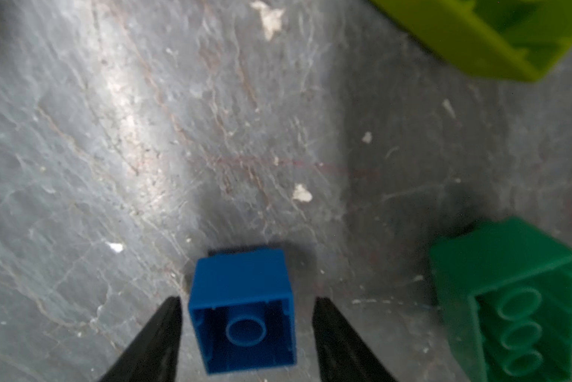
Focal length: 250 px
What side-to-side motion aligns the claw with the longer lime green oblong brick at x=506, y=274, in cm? Roughly 7.6 centimetres to the right for the longer lime green oblong brick at x=506, y=274.
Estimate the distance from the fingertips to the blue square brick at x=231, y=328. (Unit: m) Around 0.013 metres to the blue square brick at x=231, y=328.
